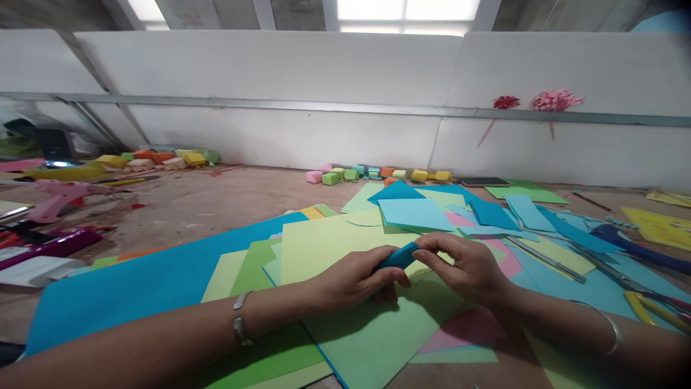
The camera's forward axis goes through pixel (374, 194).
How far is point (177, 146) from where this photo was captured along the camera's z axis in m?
0.742

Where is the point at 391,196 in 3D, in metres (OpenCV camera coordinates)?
(0.047, 0.008, 0.462)

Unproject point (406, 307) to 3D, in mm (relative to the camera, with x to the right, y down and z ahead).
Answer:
(41, 186, 213)

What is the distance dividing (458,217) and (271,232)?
1.320 ft

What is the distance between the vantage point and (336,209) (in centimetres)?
41.6

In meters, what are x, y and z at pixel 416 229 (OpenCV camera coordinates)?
(0.087, 0.094, 0.350)

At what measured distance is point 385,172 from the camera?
0.578 metres

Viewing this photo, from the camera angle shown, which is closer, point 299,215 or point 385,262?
point 385,262

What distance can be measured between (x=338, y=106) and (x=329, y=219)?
0.455 meters

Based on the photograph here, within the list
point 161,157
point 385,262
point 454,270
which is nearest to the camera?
point 454,270

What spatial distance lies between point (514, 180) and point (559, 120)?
27.0 centimetres

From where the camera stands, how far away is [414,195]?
0.473m

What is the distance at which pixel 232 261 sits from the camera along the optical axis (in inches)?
10.64

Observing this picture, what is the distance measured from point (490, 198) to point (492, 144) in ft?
0.857

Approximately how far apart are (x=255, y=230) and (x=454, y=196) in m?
0.501

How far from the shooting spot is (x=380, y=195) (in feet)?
1.524

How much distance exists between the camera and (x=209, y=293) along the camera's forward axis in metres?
0.225

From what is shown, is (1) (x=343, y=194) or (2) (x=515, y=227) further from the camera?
(1) (x=343, y=194)

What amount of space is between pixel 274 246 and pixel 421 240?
25.3cm

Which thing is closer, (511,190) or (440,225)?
(440,225)

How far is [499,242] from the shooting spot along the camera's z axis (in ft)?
1.076

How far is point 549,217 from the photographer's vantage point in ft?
1.352

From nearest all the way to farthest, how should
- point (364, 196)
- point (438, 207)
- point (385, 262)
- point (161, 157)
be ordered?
1. point (385, 262)
2. point (438, 207)
3. point (364, 196)
4. point (161, 157)
